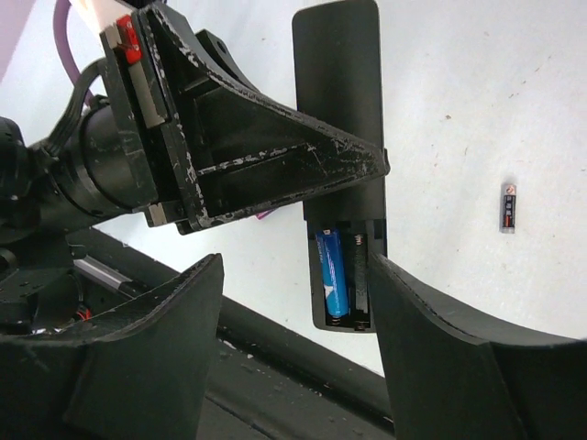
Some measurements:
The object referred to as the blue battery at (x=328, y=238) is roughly four centimetres long.
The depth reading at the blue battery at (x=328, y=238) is sixteen centimetres.
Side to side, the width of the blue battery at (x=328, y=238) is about one centimetre.
